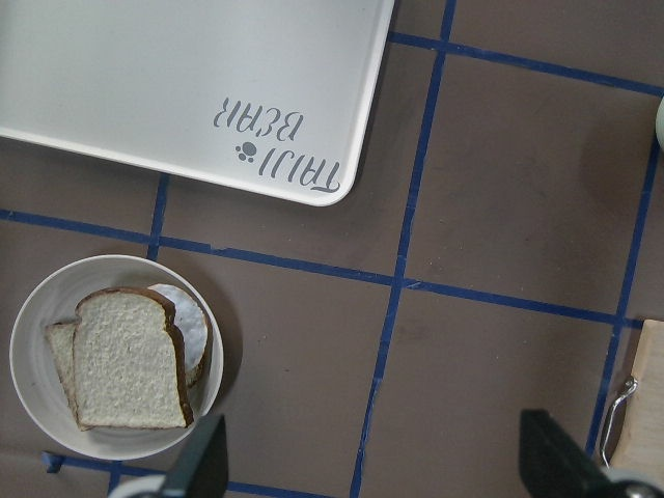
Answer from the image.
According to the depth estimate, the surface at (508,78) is 0.472 m from the camera.
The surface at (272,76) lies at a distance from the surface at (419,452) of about 0.404 m.
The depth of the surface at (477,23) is 0.467 m.
